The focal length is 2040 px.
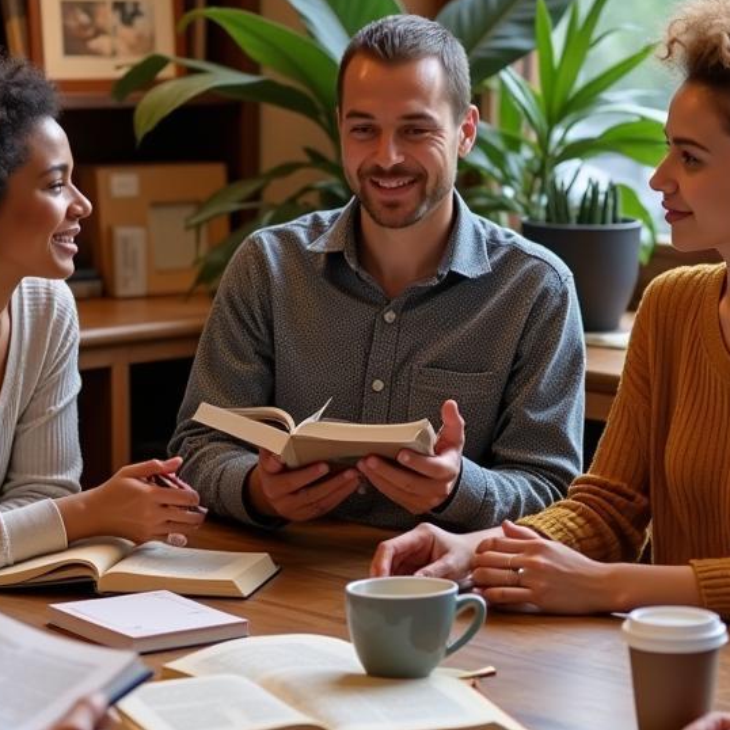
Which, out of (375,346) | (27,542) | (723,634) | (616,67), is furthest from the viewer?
(616,67)

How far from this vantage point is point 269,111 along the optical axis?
446 centimetres

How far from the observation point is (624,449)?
235cm

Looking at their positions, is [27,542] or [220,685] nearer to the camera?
[220,685]

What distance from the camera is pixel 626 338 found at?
3654 mm

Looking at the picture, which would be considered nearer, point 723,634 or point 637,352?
point 723,634

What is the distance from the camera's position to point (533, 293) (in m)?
2.62

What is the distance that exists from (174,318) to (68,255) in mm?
1497

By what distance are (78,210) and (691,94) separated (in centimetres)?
79

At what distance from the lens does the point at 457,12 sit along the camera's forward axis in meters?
3.71

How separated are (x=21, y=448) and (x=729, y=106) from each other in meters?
0.93

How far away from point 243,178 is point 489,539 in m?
2.39

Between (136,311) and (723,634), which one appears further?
(136,311)

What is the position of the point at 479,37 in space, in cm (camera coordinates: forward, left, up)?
(370, -21, 60)

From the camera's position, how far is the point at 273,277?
8.88 ft

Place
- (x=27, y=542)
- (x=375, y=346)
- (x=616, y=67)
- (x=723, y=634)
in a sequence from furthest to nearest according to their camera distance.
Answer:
(x=616, y=67), (x=375, y=346), (x=27, y=542), (x=723, y=634)

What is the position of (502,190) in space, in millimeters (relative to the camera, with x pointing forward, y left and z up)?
(4042, -273, 346)

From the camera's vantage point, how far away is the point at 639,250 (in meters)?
3.71

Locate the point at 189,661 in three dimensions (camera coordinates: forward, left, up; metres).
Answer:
(1.87, 0.16, -0.27)

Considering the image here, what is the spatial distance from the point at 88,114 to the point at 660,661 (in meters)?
3.02

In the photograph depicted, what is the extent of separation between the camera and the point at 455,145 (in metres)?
2.79

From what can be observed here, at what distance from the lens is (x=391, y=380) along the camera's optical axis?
2.64 metres

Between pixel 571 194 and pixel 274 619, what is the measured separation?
76.9 inches
